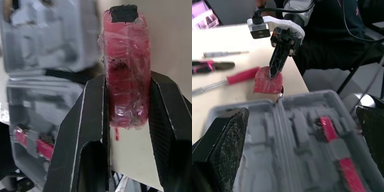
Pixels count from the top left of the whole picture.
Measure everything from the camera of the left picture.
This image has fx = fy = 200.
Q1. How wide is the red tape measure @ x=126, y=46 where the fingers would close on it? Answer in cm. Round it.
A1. 2cm

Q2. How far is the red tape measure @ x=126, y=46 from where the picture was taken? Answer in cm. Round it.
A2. 8cm

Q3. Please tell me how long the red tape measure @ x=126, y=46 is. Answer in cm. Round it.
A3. 5cm

